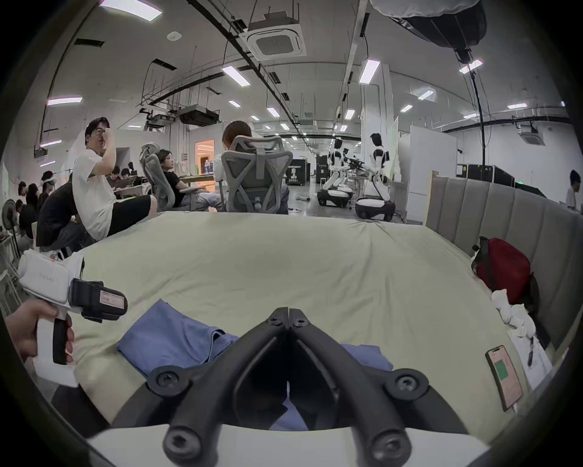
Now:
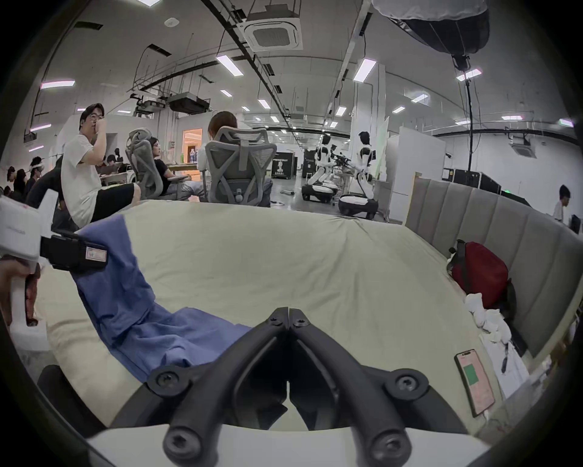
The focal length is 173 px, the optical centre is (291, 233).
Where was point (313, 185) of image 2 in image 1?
[329, 190]
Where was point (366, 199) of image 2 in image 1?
[383, 201]
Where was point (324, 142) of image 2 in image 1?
[336, 146]
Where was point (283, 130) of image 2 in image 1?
[294, 137]
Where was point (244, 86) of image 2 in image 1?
[251, 95]
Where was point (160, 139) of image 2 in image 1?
[173, 152]
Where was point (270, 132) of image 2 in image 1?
[282, 139]
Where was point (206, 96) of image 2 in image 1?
[214, 107]
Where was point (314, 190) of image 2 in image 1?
[330, 195]
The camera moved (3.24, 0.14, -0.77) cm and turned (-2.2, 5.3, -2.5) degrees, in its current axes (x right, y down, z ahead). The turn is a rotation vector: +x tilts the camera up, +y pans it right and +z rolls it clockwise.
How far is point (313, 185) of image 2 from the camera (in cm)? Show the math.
In image 1: (329, 190)
Lens distortion: small
With the camera's turn undone = (329, 190) rotated by (2.2, -5.3, 2.5) degrees = (315, 185)
Shift in x = 315 − 313 = 2 px, too small to triangulate
Depth by eye ≈ 369.6 cm
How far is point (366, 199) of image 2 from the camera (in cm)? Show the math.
In image 1: (383, 201)
Lens distortion: too large to triangulate
Depth by eye ≈ 278.6 cm
